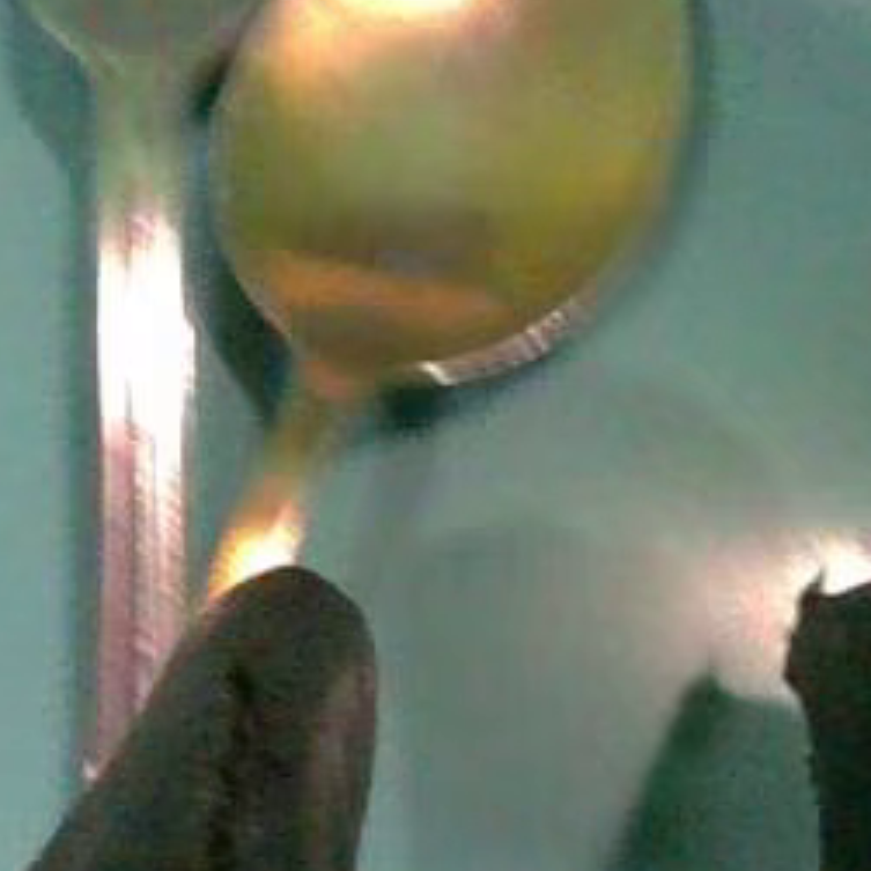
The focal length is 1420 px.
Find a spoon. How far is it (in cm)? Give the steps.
Pixel: (449, 116)
Opposite edges: (215, 206), (652, 216)
Size in the image = sqrt((652 - 215)**2 + (216 - 206)**2) = 437 px
Real size ~ 3.7 cm
Distance from the camera = focal length * real size / size in the image = 1420 * 3.7 / 437 = 12.0 cm
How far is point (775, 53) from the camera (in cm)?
12.3
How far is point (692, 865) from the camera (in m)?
0.11
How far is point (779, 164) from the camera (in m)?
0.12
